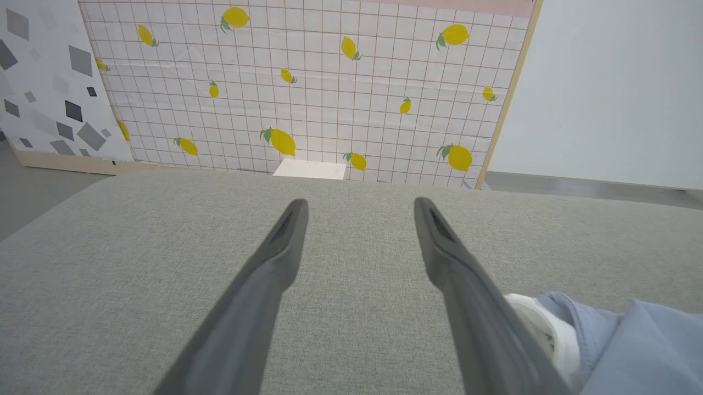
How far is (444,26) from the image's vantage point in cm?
65.0

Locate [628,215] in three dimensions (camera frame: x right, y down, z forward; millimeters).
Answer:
(384, 38, 355)

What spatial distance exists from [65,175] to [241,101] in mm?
765

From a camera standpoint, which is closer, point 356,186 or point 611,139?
point 356,186

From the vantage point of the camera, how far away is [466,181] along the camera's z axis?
2.798 feet

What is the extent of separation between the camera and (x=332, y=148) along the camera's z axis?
0.847 metres

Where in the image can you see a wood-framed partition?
(307,99)

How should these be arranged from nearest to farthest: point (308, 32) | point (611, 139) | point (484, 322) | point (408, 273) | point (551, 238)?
point (484, 322)
point (408, 273)
point (551, 238)
point (308, 32)
point (611, 139)

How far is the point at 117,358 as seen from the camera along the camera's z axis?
0.563 feet

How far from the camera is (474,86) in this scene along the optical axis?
0.716m

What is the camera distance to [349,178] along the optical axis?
89.4 centimetres

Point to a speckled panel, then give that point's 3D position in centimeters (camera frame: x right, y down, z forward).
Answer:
(50, 82), at (-91.9, -32.5, 78.8)

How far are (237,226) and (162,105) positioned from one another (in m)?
0.747

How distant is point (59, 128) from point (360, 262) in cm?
119.5

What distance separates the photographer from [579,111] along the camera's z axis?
88.6 cm

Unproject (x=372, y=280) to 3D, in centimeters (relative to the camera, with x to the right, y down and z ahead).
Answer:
(2.0, 8.0, 23.2)

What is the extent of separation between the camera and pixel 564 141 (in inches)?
37.13

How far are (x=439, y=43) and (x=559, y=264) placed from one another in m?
0.601

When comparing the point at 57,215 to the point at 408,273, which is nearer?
the point at 408,273
